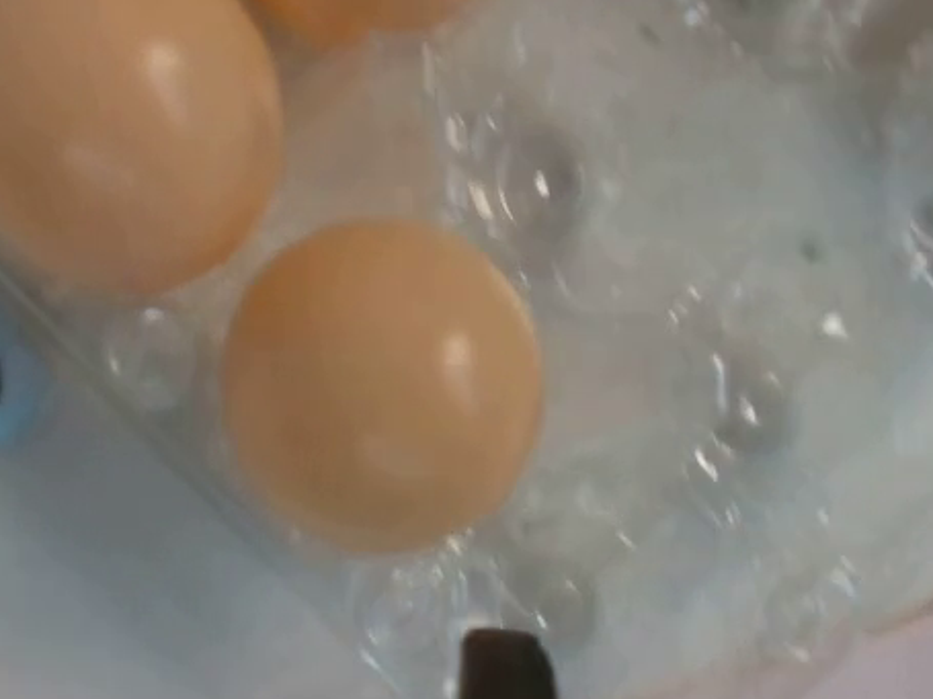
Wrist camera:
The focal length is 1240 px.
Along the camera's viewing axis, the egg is 16 centimeters out.
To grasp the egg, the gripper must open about 5 centimeters.
